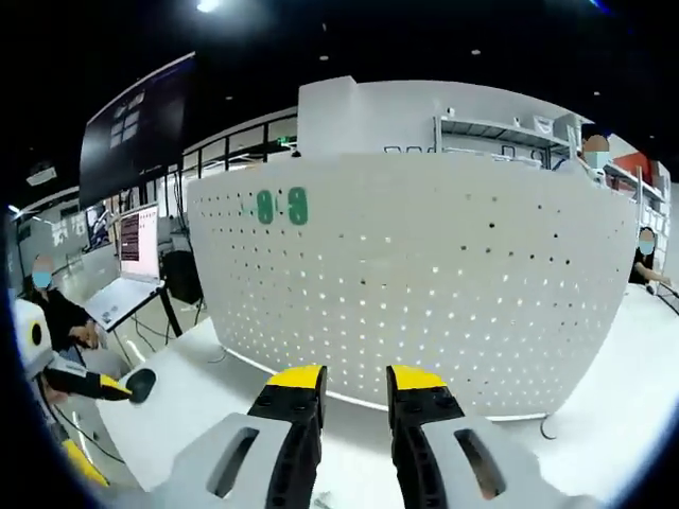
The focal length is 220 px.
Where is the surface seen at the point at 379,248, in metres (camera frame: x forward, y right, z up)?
(0.229, 0.027, 0.012)

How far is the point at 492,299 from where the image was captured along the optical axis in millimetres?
202

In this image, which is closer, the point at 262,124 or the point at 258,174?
the point at 258,174

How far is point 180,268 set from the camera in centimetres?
195.6

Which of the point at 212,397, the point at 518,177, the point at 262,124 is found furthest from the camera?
the point at 262,124

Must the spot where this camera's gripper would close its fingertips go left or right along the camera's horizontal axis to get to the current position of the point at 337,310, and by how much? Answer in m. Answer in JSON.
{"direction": "left", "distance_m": 0.030}

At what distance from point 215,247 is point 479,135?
2.667m

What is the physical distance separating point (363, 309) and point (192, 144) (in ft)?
19.022

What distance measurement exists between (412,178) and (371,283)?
0.119 meters

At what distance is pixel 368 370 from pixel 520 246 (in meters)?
0.249

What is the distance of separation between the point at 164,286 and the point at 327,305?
22.52 inches

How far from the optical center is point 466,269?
20.4 centimetres

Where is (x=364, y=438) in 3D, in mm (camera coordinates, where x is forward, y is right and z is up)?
(257, 17, -265)

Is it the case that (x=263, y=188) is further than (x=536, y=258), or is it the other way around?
(x=263, y=188)

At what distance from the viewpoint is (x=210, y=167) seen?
3.879m

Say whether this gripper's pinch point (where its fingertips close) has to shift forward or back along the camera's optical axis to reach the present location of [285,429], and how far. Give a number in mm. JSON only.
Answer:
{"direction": "back", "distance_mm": 78}

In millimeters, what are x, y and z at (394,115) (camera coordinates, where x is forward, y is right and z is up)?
(2222, 486, 1724)

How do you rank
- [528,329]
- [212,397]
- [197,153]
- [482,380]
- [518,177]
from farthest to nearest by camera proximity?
1. [197,153]
2. [212,397]
3. [482,380]
4. [528,329]
5. [518,177]

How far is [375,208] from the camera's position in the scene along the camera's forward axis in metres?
0.218

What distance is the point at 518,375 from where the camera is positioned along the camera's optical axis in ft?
0.698

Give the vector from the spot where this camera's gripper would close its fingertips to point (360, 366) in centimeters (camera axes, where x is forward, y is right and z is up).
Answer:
(16.5, -0.1, -9.4)

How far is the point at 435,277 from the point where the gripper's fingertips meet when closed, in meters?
0.122

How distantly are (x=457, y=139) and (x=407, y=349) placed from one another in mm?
2621

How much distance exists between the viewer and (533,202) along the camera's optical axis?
0.159 meters

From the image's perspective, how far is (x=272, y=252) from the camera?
0.281 meters

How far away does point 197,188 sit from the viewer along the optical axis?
0.306 metres
